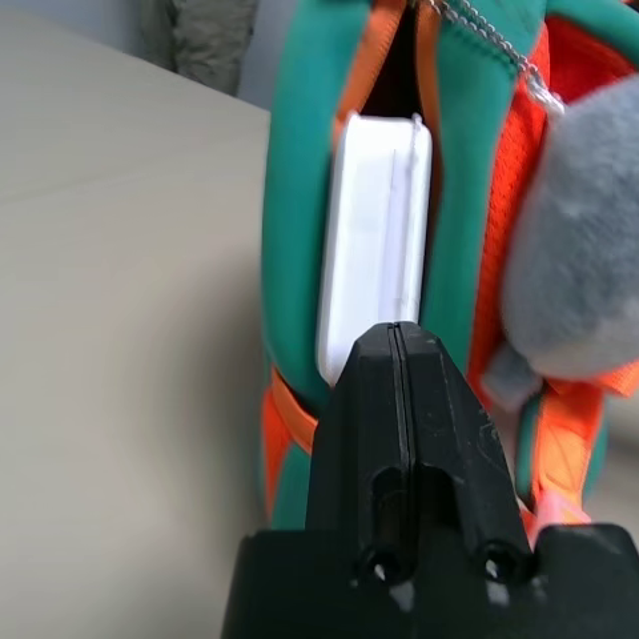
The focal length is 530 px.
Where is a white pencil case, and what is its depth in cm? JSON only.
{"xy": [378, 240], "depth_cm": 15.8}
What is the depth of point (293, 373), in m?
0.176
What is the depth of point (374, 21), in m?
0.160
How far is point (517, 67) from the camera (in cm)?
15.1
